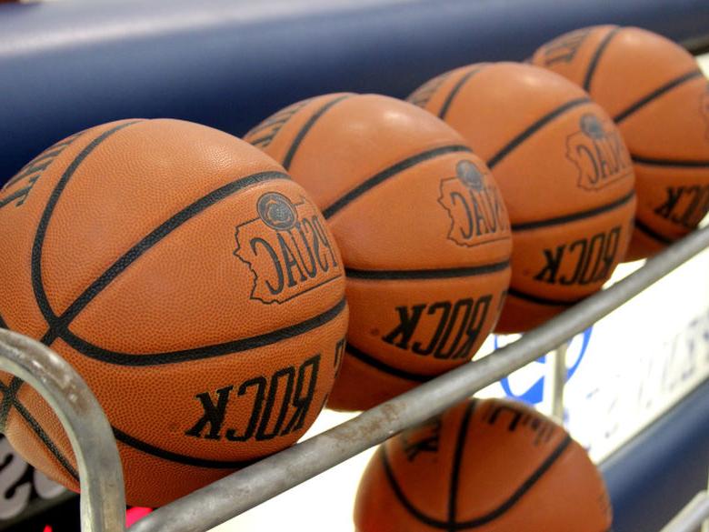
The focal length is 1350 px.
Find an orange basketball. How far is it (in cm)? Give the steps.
Position in the image: (398, 235)
Opposite edges: (352, 94), (442, 372)
Size in the image = √((442 - 352)² + (372 - 94)²) = 292 px
True size ≈ 22.3 cm
Depth = focal length · true size / size in the image = 1350 · 22.3 / 292 = 103.1 cm
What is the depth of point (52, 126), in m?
1.105
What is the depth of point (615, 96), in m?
1.335
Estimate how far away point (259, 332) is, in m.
0.868
